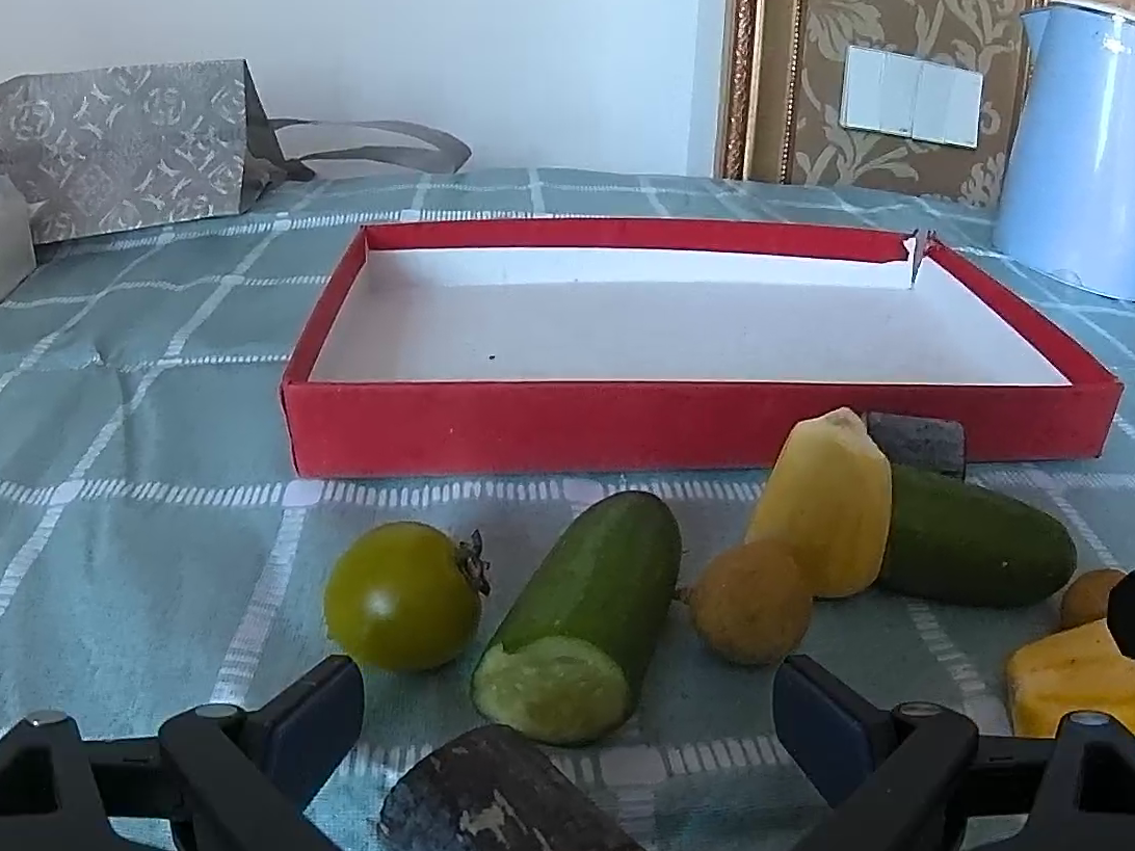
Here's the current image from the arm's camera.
What gripper opening do I need for the green tomato at column 401, row 597? Reply in plain English.
Answer:
The true width of the green tomato at column 401, row 597 is 0.035 meters.
Which has the larger distance to the camera, the light blue kettle at column 1088, row 198 or the shallow red box at column 453, row 344? Reply in plain English.
Answer:
Between the shallow red box at column 453, row 344 and the light blue kettle at column 1088, row 198, the one that lies farther from the camera is the light blue kettle.
Order the patterned bag at column 119, row 148 and the green tomato at column 401, row 597 by distance to the camera: which is closest? Reply in plain English.
Answer:
Comparing the patterned bag at column 119, row 148 with the green tomato at column 401, row 597, the nearer to the camera is the green tomato.
